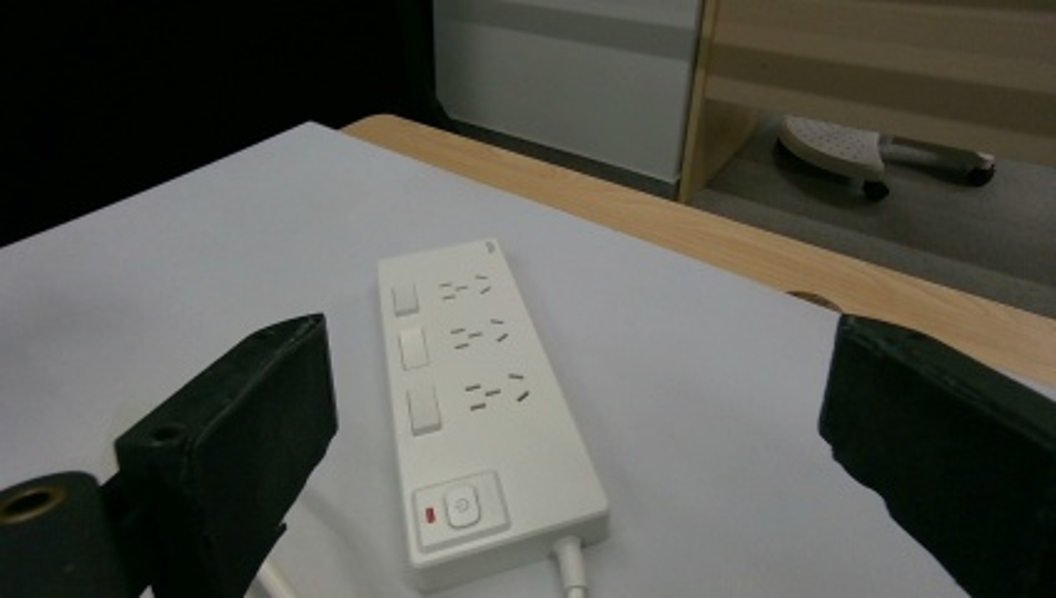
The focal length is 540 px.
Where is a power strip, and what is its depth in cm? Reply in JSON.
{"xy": [499, 487], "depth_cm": 23.6}
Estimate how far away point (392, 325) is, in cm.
32.2
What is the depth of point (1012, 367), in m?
0.316
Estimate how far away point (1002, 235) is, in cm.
142.6
